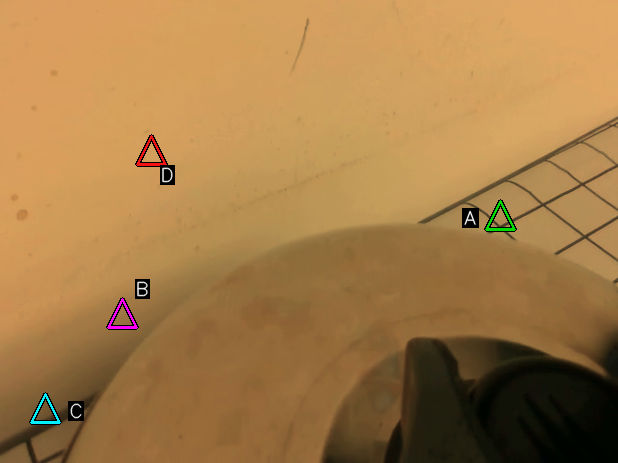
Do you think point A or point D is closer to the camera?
point D
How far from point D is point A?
approximately 37.1 centimetres
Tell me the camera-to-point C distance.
approximately 33.0 centimetres
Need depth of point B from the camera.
approximately 34.3 centimetres
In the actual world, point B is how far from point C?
approximately 6.5 centimetres
